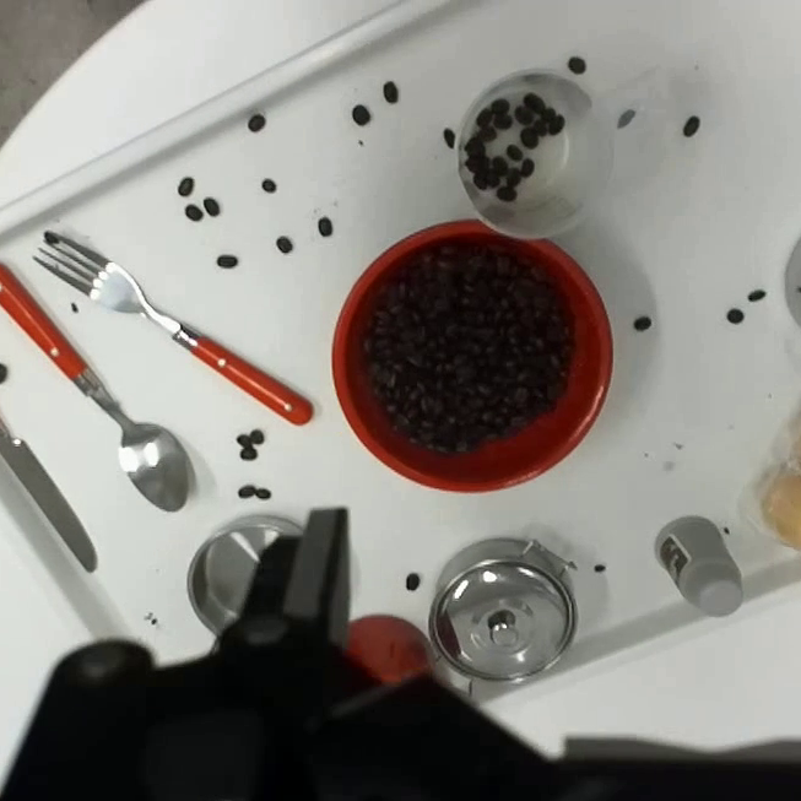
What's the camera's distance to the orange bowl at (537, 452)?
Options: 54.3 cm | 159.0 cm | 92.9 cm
54.3 cm
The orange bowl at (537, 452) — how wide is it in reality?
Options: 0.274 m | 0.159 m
0.159 m
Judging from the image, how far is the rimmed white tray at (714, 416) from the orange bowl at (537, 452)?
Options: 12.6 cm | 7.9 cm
12.6 cm
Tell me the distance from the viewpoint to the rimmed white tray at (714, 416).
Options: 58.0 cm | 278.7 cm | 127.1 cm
58.0 cm
